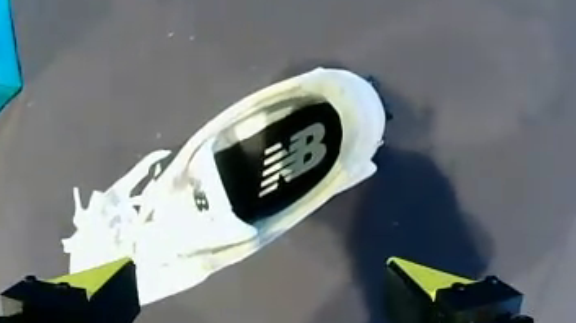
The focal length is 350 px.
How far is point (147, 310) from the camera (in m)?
0.294
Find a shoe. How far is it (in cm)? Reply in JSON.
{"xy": [191, 211], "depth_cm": 17.9}
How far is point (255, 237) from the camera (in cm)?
17.6
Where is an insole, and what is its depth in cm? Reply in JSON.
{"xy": [271, 167], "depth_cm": 23.9}
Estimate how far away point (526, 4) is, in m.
0.234
